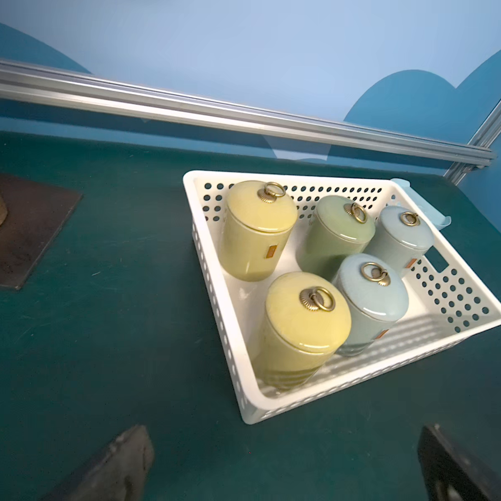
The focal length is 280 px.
[INFO] fingertips to the yellow canister at 261,211: left: 0.02 metres, up: 0.01 metres, forward: 0.22 metres
[INFO] distance, fingertips to the pale blue tea canister at 367,282: 0.19 metres
[INFO] closest to fingertips between the green canister at 342,225 and the white basket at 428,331: the green canister
